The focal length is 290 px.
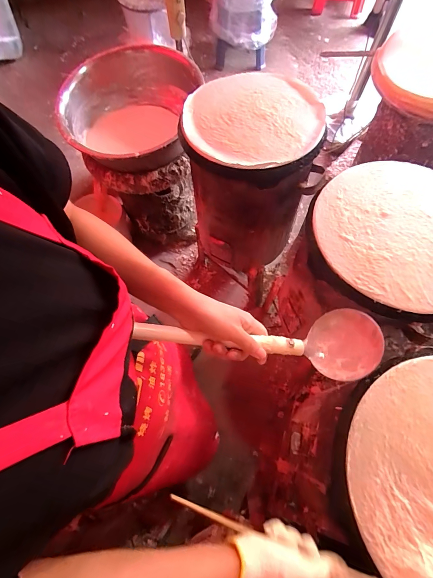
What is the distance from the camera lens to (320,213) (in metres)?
0.649

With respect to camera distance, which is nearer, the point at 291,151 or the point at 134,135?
the point at 291,151

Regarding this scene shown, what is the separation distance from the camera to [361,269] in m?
0.590

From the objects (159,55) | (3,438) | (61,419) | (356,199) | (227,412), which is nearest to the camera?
(3,438)

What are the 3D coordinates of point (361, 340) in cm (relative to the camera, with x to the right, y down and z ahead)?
(19.5, 6.9, 39.6)

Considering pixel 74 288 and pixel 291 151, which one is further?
pixel 291 151

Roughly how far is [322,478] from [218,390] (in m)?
0.777

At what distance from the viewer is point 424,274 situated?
1.894ft

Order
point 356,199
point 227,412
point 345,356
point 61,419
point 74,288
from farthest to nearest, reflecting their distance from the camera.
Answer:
point 227,412, point 356,199, point 345,356, point 74,288, point 61,419

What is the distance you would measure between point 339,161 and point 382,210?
68.1 centimetres

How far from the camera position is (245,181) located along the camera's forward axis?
752mm

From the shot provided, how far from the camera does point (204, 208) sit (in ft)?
3.094

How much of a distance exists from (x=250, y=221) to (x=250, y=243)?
104mm

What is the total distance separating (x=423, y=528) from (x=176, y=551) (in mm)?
341

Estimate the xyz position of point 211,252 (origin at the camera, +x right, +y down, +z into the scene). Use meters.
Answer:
(-0.020, -0.141, 1.128)

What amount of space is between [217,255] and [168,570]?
35.44 inches

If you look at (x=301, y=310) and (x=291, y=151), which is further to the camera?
(x=301, y=310)

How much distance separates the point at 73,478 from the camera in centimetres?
23.2

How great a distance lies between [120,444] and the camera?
0.274m

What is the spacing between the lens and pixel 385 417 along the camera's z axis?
1.525 ft

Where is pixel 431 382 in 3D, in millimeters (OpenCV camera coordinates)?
(354, 154, 486)

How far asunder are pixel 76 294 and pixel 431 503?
54.6cm

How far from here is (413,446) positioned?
17.63 inches
